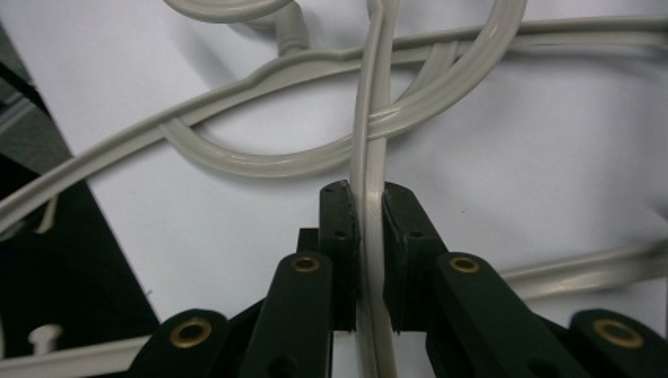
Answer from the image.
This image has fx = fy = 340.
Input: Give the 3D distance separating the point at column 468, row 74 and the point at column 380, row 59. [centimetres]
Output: 2.4 centimeters
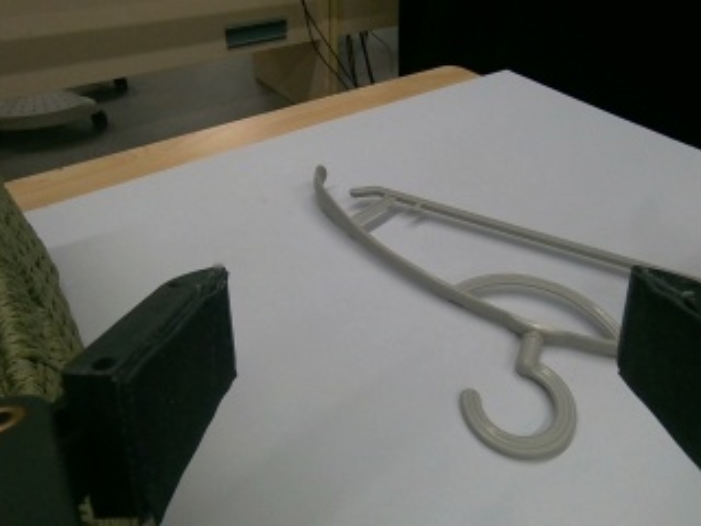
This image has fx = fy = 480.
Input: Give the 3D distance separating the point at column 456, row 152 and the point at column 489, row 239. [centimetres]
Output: 14.1 centimeters
